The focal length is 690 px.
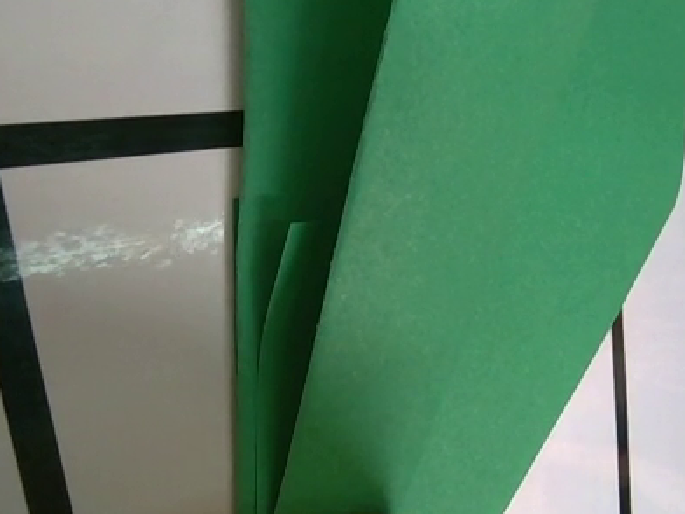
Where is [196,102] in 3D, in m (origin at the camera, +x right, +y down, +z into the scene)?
(-0.016, -0.017, 0.077)

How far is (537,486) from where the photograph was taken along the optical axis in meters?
0.115

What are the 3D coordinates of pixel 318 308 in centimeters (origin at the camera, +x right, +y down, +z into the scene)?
(-0.3, 0.6, 8.4)

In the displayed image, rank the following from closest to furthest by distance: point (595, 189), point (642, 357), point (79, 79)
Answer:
1. point (79, 79)
2. point (595, 189)
3. point (642, 357)

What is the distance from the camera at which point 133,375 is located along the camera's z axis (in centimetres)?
7.4

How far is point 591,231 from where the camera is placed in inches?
4.34

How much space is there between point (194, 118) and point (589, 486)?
9.7 cm

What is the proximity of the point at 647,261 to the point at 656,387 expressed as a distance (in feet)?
0.087

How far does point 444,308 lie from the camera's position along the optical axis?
0.283 ft

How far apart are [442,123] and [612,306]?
55 mm

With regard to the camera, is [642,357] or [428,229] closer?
[428,229]

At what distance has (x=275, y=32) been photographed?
0.266 ft

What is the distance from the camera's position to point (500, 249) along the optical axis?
0.093m

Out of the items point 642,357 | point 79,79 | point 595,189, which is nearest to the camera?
point 79,79

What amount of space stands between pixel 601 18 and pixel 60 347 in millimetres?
91

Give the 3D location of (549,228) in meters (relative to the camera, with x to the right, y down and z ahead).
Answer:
(0.031, -0.004, 0.104)

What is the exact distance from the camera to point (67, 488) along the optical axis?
0.231 ft

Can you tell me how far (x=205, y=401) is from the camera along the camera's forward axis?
0.079 m

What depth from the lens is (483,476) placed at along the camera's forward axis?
0.101 m

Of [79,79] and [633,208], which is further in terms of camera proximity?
[633,208]

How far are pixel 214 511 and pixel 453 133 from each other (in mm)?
53

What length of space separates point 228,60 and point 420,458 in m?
0.056
